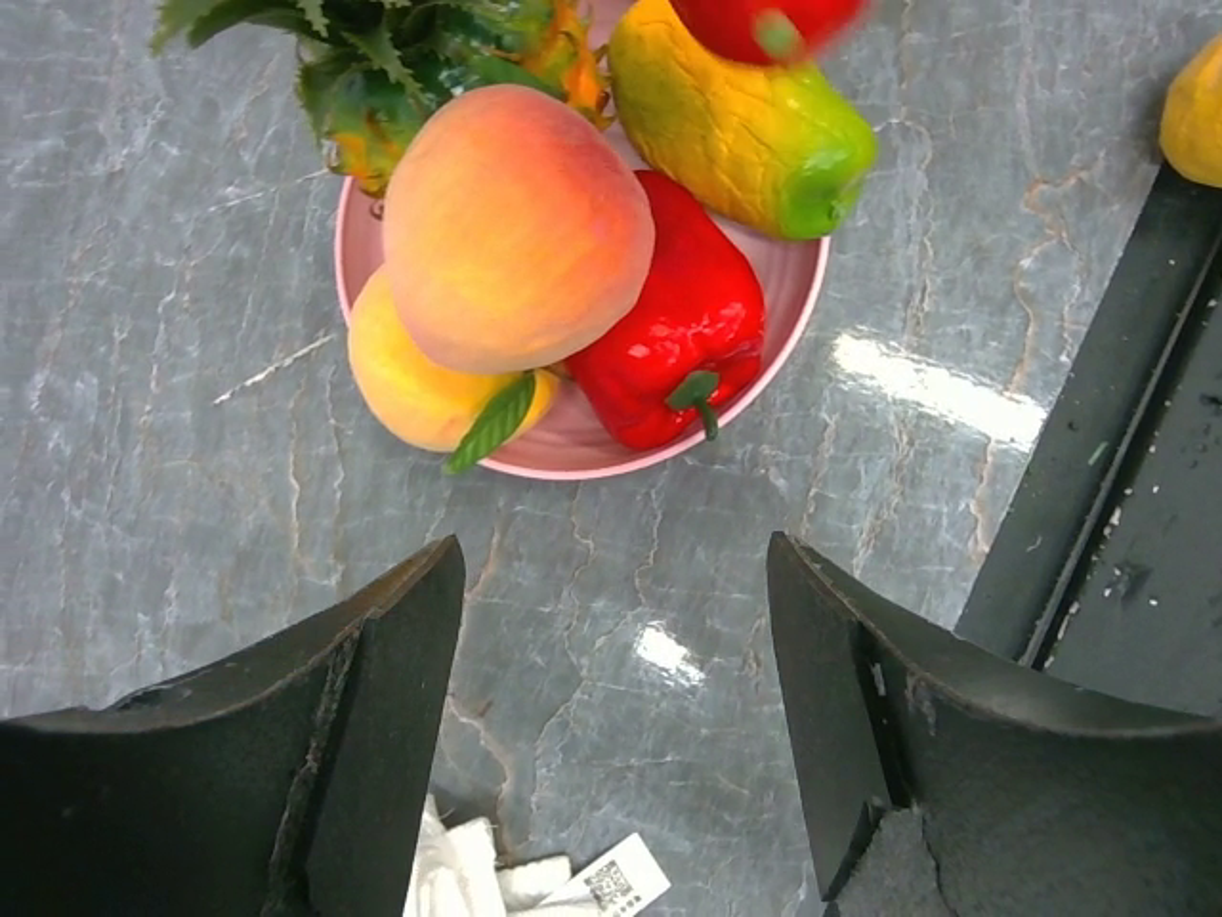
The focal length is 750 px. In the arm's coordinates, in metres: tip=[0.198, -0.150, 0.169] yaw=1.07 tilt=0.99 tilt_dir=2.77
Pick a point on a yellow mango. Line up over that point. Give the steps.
Yellow mango: pixel (1190, 132)
Where the gripper would land: (693, 545)
Offset right in the picture ≈ 0.181 m
Offset up in the picture ≈ 0.146 m
Picture right, in the arm's axes = (cos(yaw), sin(yaw)) = (cos(1.07), sin(1.07)) = (0.480, 0.877)
Picture up, in the arm's axes = (-sin(yaw), cos(yaw)) = (-0.877, 0.480)
Move = offset right × picture right + offset up × picture up = 0.181 × (0.480, 0.877) + 0.146 × (-0.877, 0.480) = (-0.041, 0.229) m
Goal = tip + move = (0.198, -0.150) + (-0.041, 0.229) = (0.157, 0.079) m
Distance to move = √((-0.041)² + 0.229²) = 0.233 m
Already lined up (within 0.02 m)? 0.233 ≥ 0.02, so no
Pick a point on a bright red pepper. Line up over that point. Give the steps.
Bright red pepper: pixel (680, 354)
Where the gripper would land: (693, 545)
Offset right in the picture ≈ 0.004 m
Offset up in the picture ≈ 0.061 m
Picture right, in the arm's axes = (cos(yaw), sin(yaw)) = (cos(1.07), sin(1.07)) = (0.480, 0.877)
Picture up, in the arm's axes = (-sin(yaw), cos(yaw)) = (-0.877, 0.480)
Move = offset right × picture right + offset up × picture up = 0.004 × (0.480, 0.877) + 0.061 × (-0.877, 0.480) = (-0.052, 0.033) m
Goal = tip + move = (0.198, -0.150) + (-0.052, 0.033) = (0.146, -0.117) m
Distance to move = √((-0.052)² + 0.033²) = 0.062 m
Already lined up (within 0.02 m)? 0.062 ≥ 0.02, so no
